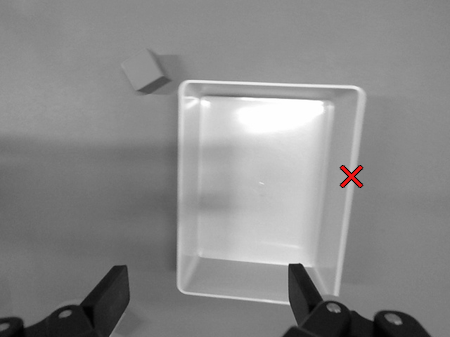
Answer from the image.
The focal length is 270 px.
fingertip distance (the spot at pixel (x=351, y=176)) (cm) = 27.9
